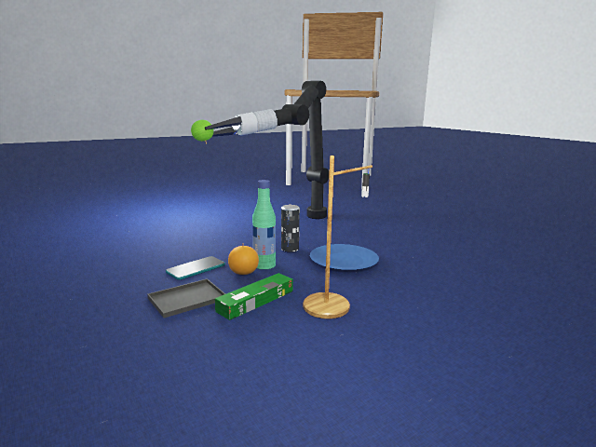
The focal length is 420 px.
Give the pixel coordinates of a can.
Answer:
[290, 228]

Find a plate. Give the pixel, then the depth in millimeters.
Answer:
(345, 256), 1199 millimeters

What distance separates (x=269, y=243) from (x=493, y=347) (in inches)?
22.32

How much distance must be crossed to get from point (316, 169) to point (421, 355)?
88.8 cm

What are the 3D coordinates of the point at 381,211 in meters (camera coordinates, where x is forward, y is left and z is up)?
(1.673, -0.331, 0.046)

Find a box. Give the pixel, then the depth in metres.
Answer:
(253,296), 0.899 metres

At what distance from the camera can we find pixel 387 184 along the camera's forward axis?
7.119ft

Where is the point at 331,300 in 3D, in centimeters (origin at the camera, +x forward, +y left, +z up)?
(92.4, -7.5, -16.9)

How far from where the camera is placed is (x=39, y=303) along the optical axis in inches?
36.25

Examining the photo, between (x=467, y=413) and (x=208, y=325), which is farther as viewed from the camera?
(x=208, y=325)

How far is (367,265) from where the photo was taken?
1.111 meters

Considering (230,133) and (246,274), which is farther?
(230,133)

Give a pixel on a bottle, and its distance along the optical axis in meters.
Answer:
(264, 227), 1.080 meters

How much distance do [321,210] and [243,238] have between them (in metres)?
0.350

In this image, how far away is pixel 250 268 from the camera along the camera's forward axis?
1052mm

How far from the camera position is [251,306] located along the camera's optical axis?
901 millimetres

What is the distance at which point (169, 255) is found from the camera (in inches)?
47.10

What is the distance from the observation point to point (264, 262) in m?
1.108

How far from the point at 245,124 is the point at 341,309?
574 mm

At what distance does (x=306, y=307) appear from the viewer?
894 millimetres

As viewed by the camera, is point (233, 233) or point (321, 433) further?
point (233, 233)
